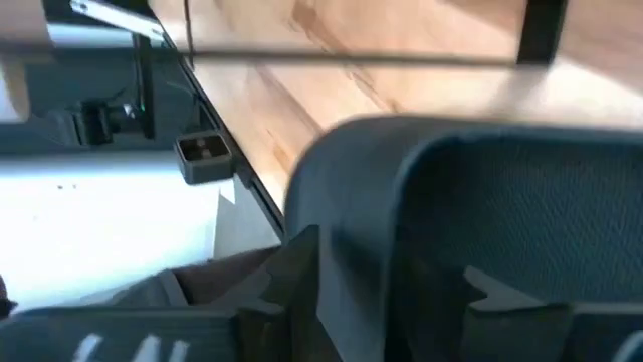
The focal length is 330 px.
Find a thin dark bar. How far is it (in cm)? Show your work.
Location: (546, 25)
Edges: (523, 29), (559, 35)
Apparent size = √((559 − 523)² + (35 − 29)²) = 36 px
Real size ≈ 1.1 cm
Distance = focal length × real size / apparent size = 330 × 1.1 / 36 = 10.1 cm
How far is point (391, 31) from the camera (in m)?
0.159
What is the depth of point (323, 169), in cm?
11.8
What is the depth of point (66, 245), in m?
2.815
